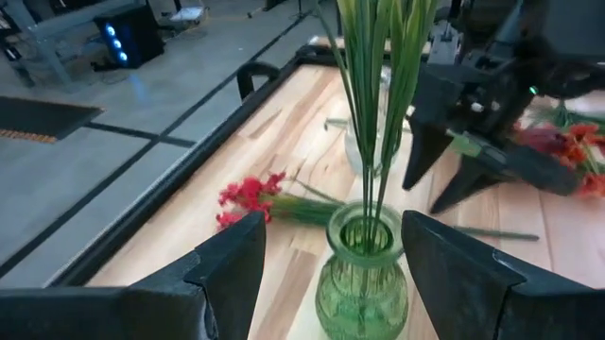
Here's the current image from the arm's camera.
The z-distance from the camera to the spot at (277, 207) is 36.2 cm.
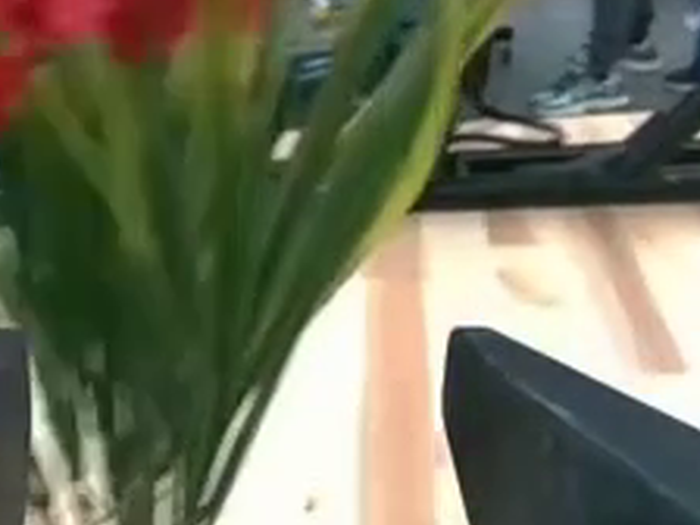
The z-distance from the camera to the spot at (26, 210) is 15.5 cm.
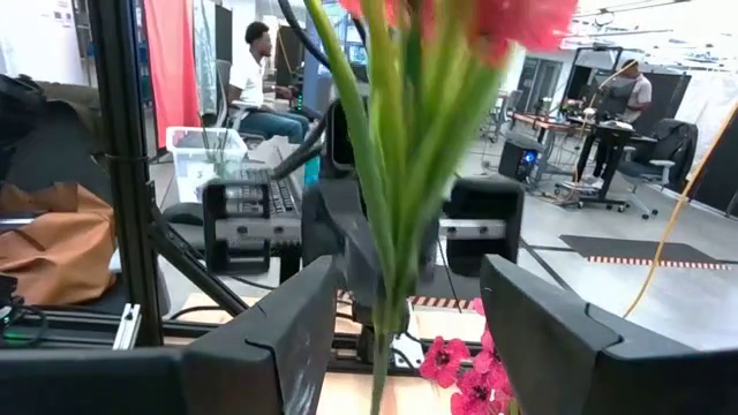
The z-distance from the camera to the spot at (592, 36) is 481.9 cm.
